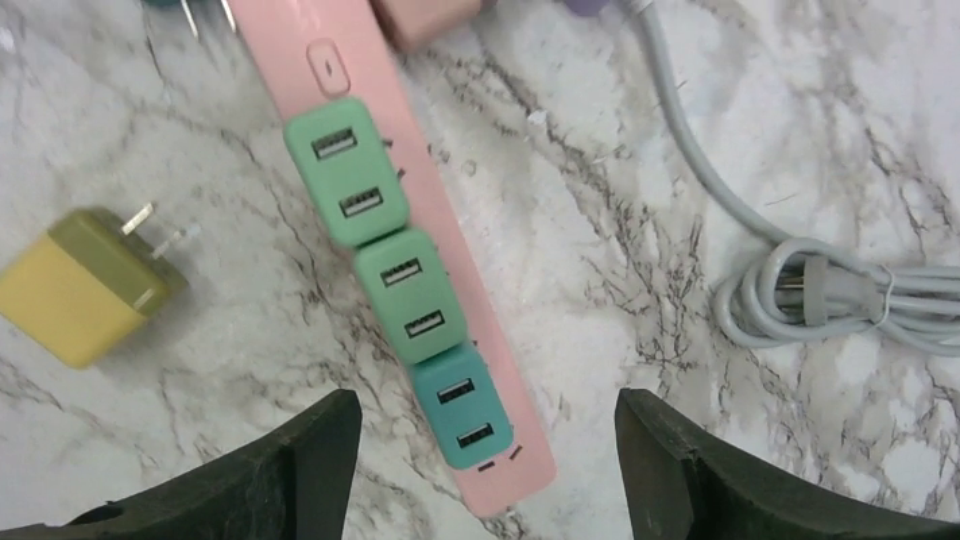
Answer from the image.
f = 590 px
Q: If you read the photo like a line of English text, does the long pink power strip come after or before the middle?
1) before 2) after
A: 1
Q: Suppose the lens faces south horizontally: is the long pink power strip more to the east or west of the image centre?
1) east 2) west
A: 1
